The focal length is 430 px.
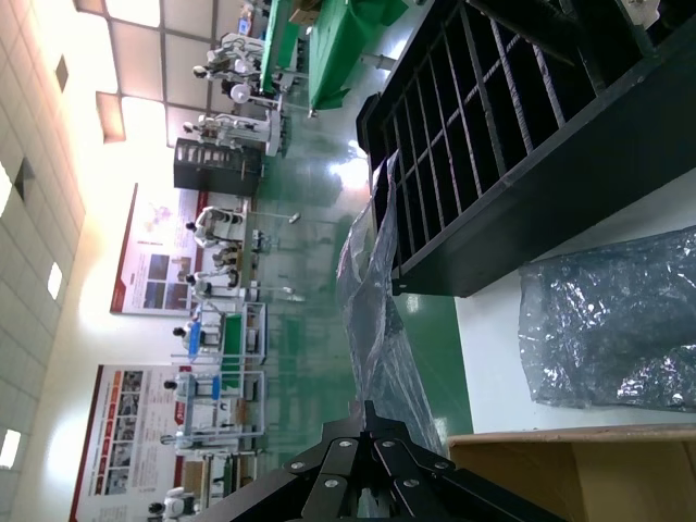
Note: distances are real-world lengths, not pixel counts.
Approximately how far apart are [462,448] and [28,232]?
20.582ft

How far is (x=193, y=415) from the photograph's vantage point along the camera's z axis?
6.17 m

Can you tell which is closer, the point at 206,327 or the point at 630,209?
the point at 630,209

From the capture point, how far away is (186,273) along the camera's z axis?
23.620ft

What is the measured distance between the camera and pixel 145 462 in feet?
20.11

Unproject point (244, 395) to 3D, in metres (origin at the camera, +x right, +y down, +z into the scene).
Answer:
(-1.462, 1.974, 6.166)

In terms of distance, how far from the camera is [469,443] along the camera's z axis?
39.2 centimetres

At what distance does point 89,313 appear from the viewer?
6.53 m

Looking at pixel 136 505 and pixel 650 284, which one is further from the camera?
pixel 136 505

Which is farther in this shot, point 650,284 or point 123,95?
point 123,95

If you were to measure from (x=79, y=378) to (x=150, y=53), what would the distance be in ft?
15.88

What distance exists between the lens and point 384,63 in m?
1.70

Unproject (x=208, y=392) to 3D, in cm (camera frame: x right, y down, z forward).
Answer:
(-198.6, 193.2, 617.2)

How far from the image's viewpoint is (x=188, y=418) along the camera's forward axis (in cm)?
596.8

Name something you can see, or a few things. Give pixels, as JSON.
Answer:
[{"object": "packaging", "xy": [382, 325]}]

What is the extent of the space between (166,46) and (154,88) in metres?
0.85

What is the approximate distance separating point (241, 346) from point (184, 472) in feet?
6.43

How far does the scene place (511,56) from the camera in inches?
16.88
